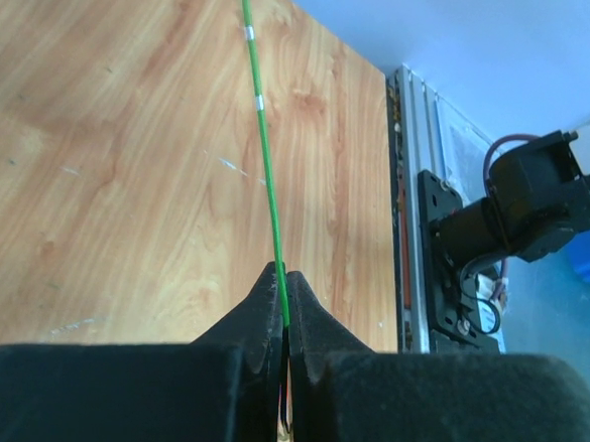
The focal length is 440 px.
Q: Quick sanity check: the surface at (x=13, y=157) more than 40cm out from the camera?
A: Nope.
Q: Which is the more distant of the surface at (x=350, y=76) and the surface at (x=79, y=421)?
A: The surface at (x=350, y=76).
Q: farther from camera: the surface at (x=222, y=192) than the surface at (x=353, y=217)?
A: Nope.
